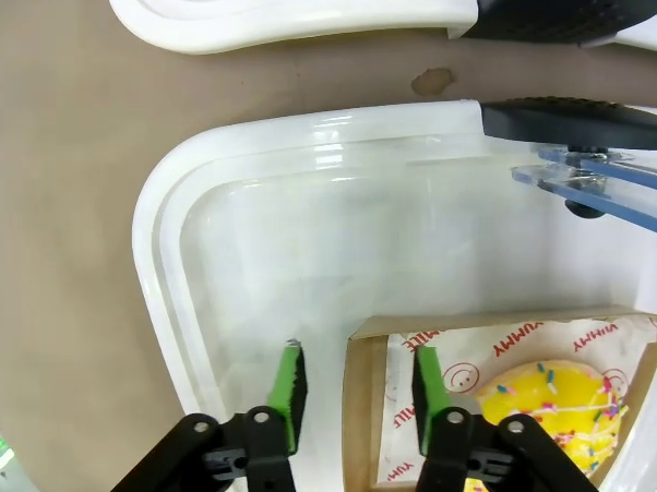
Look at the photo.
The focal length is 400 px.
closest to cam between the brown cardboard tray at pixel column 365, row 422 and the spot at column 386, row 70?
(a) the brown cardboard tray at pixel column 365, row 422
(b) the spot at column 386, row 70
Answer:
(b)
